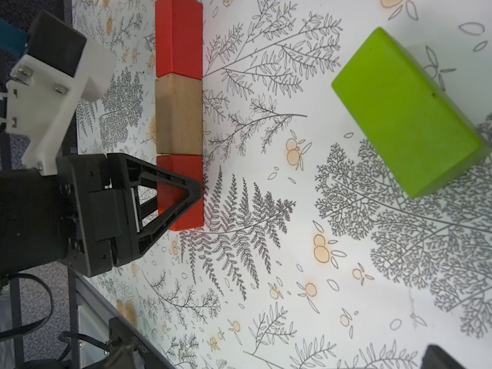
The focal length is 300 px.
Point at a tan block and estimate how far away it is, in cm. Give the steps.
Pixel: (176, 89)
Edge pixels: (155, 114), (201, 113)
Size in pixels = √((201 − 155)² + (114 − 113)²) = 46 px
Actual size ≈ 3.8 cm
Distance = focal length × actual size / size in pixels = 300 × 3.8 / 46 = 24.8 cm
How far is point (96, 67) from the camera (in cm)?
19.1
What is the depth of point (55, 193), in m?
0.18
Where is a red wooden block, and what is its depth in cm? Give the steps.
Pixel: (176, 9)
Edge pixels: (156, 35), (201, 35)
Size in pixels = 201 − 156 = 45 px
Actual size ≈ 3.7 cm
Distance = focal length × actual size / size in pixels = 300 × 3.7 / 45 = 24.7 cm
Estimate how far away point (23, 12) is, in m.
0.49
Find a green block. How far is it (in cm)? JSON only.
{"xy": [428, 144], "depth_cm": 11.1}
